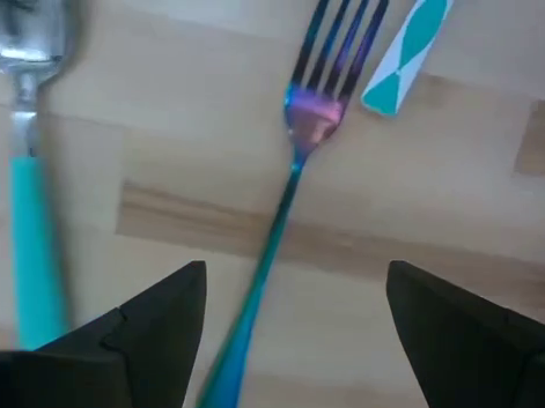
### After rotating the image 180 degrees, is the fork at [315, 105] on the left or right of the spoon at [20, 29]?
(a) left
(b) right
a

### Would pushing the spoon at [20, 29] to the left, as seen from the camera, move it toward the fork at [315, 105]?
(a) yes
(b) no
b

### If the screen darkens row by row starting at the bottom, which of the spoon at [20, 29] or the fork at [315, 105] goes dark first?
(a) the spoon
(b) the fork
b

